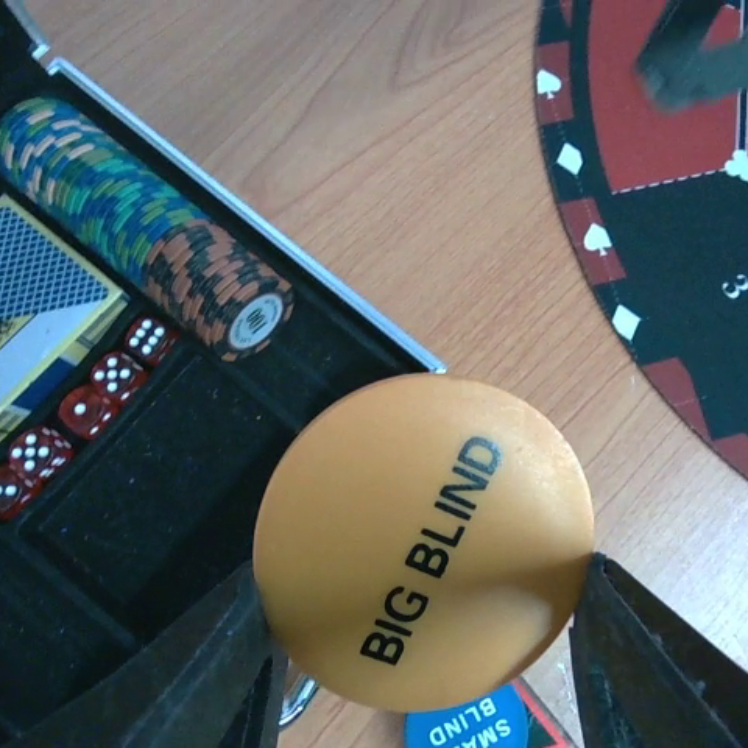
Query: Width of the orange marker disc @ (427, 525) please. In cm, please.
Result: Around 4.7 cm
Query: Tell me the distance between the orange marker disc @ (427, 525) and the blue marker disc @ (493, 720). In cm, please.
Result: Around 19.0 cm
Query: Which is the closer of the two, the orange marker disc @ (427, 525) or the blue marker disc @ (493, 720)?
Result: The orange marker disc
